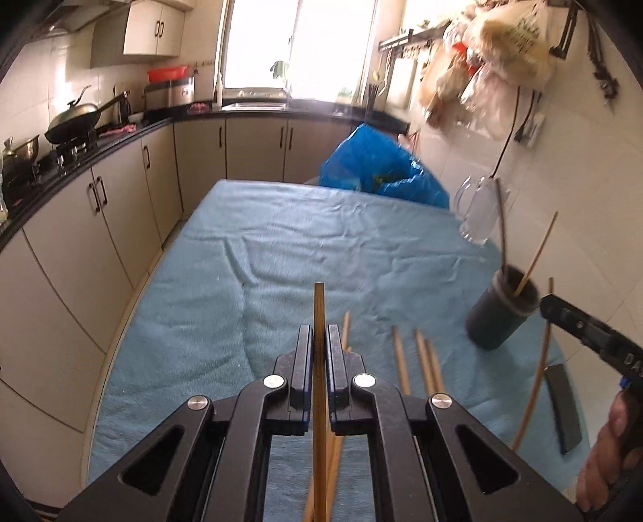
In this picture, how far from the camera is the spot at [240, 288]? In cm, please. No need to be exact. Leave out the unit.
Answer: 31
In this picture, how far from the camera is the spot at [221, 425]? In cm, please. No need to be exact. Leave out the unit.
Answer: 6
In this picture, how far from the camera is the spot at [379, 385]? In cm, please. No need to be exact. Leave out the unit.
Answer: 8
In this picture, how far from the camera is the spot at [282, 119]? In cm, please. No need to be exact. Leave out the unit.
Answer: 121
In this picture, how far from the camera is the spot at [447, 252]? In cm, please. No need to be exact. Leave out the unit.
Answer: 45
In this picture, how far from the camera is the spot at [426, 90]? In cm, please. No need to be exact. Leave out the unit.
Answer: 84
